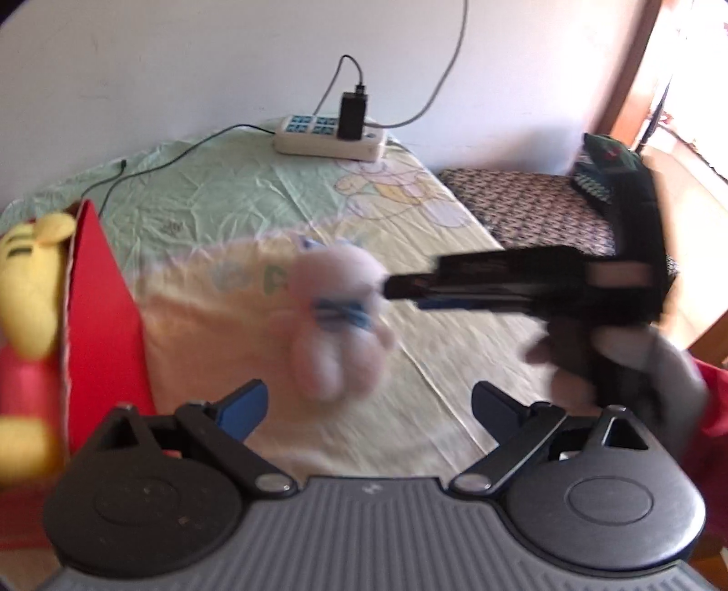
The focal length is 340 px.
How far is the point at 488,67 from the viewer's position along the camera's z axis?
622 millimetres

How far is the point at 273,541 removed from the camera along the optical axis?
4.3 centimetres

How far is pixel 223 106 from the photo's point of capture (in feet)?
1.544

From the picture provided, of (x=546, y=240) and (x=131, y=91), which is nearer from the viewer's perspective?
(x=131, y=91)

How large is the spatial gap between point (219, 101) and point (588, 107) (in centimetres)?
110.2

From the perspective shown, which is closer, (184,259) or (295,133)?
(184,259)

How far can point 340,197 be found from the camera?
41.1 centimetres

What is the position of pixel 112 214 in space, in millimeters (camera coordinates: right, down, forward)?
(-347, -116, 336)

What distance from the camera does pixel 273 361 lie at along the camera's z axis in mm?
257

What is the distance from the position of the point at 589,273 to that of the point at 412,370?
0.165 m

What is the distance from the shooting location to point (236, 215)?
1.189 ft

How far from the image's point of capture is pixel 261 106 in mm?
504

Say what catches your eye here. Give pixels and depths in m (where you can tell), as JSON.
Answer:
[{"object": "rabbit", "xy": [339, 314], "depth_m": 0.232}, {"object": "white power strip", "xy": [330, 143], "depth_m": 0.454}, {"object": "red box", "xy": [105, 318], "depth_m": 0.160}, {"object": "patterned stool", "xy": [528, 205], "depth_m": 0.746}, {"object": "yellow plush", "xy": [27, 282]}]

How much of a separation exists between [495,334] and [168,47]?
61.1 cm

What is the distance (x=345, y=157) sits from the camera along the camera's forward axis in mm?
471

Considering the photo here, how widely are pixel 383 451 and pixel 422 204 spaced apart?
31.4cm

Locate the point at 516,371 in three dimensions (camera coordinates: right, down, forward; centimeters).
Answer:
(12.8, 6.3, 28.6)

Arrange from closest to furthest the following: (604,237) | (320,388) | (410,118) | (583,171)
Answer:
1. (320,388)
2. (410,118)
3. (604,237)
4. (583,171)
